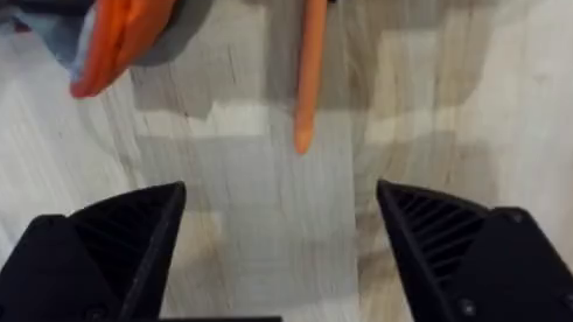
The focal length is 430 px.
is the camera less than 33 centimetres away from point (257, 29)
Yes.
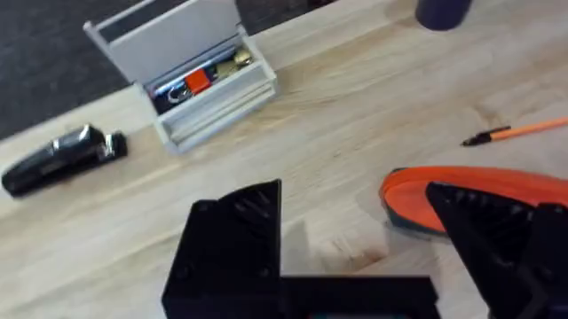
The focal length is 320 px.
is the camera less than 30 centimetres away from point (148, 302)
No.
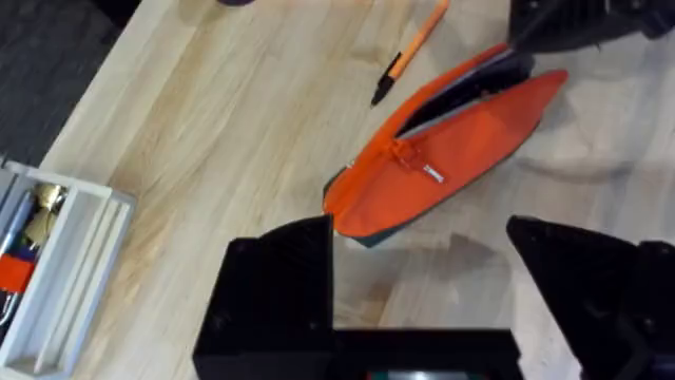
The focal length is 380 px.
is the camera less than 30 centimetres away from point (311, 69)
No.
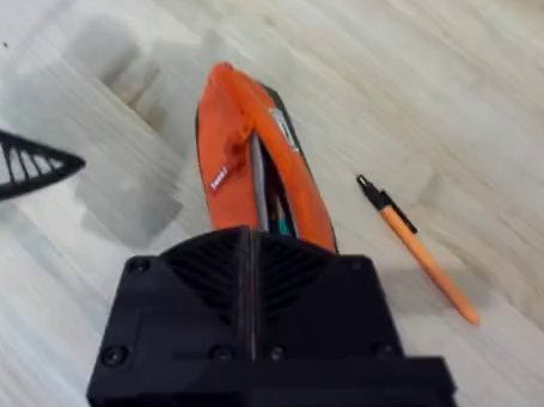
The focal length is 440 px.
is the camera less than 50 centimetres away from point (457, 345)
Yes.
